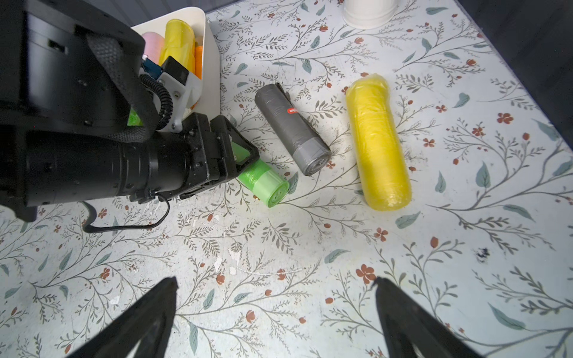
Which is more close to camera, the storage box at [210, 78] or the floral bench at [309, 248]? The floral bench
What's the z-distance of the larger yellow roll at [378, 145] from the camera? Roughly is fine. Approx. 0.24 m
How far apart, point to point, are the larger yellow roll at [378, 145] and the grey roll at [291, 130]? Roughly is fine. Approx. 0.11 m
